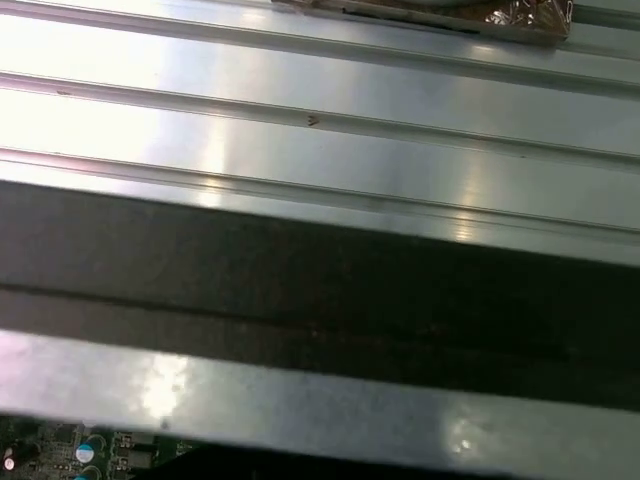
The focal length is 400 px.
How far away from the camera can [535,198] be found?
0.21m

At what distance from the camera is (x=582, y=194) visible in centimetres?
21.0

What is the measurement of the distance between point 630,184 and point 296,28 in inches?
7.78

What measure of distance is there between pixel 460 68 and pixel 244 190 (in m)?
0.13

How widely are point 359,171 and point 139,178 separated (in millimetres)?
116

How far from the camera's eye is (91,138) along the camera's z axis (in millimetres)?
205

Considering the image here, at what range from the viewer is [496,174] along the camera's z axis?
8.29 inches

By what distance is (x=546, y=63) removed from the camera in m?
0.21

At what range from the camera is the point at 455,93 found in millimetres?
211

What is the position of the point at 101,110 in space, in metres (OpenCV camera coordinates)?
(-0.114, -0.070, 0.207)

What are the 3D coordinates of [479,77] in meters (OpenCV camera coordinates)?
(0.088, -0.091, 0.213)

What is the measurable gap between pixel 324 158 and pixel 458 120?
0.07 m

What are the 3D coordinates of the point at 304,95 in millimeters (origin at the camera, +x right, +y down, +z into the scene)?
(-7, -79, 210)

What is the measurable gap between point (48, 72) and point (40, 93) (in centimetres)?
1.2

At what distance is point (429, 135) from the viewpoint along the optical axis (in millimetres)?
211

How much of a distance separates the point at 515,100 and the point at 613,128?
0.179 ft

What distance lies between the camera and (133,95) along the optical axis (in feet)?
0.68

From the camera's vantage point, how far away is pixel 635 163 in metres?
0.21
